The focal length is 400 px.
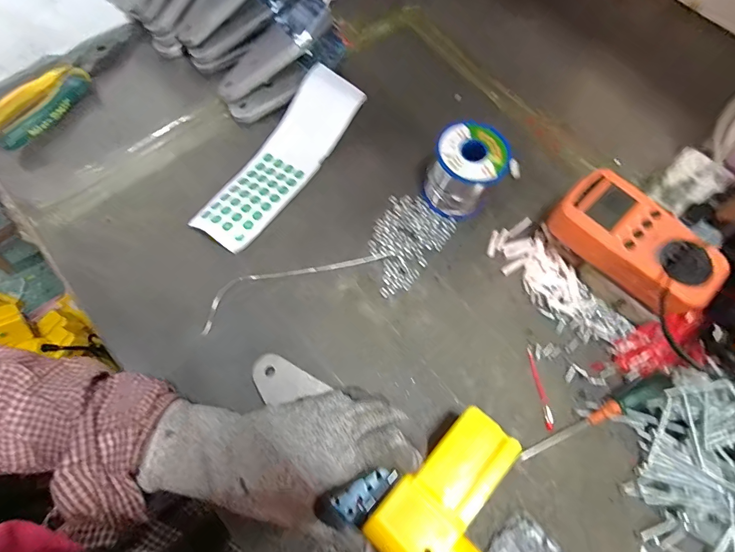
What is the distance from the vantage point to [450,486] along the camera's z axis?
263 mm

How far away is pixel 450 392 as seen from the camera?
13.35 inches

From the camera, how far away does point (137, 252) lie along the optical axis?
37.1 centimetres

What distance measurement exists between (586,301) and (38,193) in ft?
1.760

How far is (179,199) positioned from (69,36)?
0.243m

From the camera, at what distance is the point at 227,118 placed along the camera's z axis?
0.422m

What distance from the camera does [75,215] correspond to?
1.211ft

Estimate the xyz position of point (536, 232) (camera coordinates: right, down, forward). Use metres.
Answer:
(0.164, -0.042, 0.395)

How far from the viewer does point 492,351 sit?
0.355 meters

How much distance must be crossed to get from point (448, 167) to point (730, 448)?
0.320 m

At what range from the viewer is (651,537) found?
0.996 ft

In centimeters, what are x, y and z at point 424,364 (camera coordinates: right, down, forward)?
(4.9, 7.8, 34.8)

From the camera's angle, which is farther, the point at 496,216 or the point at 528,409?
the point at 496,216

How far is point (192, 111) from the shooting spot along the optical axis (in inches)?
16.91

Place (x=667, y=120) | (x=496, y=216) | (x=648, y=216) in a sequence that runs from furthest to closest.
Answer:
1. (x=667, y=120)
2. (x=496, y=216)
3. (x=648, y=216)

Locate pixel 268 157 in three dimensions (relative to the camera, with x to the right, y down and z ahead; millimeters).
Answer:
(-103, -122, 410)

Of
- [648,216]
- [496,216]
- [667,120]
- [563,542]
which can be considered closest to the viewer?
[563,542]

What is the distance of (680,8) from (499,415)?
60.5 centimetres

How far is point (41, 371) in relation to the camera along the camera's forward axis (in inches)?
10.54

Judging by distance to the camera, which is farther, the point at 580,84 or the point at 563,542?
the point at 580,84

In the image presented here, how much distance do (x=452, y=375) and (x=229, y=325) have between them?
0.199 metres

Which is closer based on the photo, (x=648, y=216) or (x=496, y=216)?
(x=648, y=216)

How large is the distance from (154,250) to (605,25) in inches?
25.03
